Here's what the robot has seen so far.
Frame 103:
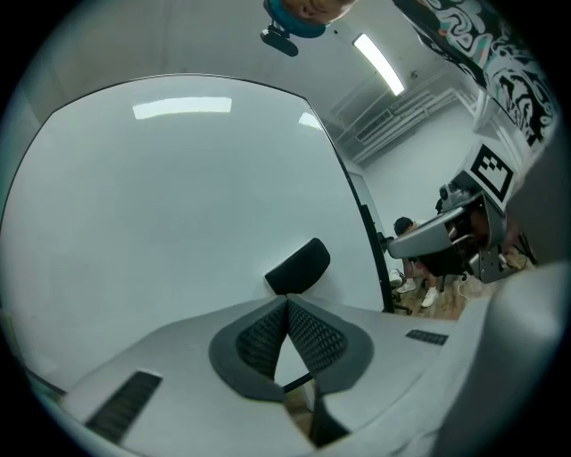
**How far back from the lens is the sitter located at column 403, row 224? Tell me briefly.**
1384 mm or so.

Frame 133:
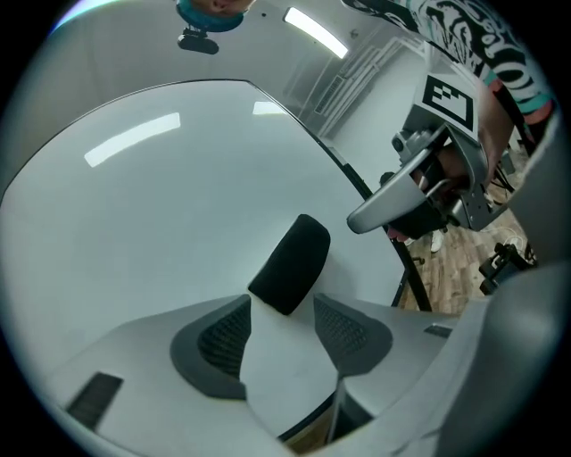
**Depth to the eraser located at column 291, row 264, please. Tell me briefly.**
About 128 mm from the camera.

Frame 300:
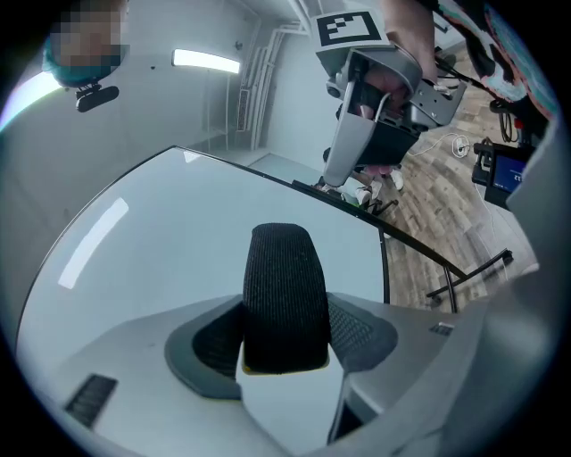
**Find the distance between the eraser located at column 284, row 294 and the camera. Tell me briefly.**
About 96 mm from the camera.

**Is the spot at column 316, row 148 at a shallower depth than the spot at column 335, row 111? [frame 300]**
No.

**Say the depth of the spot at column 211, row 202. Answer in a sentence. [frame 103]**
That's 191 mm.

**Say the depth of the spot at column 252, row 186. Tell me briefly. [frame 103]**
Somewhere near 228 mm.

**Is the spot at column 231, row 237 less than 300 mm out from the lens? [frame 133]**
Yes.

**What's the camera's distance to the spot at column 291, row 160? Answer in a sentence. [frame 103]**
That's 290 mm.

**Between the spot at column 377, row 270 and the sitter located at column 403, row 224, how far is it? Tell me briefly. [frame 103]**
Just about 1652 mm.

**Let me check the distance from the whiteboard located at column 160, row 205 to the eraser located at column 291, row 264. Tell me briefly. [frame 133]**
About 169 mm.

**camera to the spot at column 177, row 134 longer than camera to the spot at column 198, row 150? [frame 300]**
No.

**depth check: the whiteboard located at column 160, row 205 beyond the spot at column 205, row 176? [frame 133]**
No.

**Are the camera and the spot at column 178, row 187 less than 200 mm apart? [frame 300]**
No.

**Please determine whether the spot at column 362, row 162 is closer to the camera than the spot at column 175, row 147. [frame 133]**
No.

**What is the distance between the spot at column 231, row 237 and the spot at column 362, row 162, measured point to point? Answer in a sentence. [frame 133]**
I get 3410 mm.

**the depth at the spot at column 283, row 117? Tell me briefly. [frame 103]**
337 mm.

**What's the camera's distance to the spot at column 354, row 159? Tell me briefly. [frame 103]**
Estimated at 2917 mm.

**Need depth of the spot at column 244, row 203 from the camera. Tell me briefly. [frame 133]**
About 172 mm from the camera.

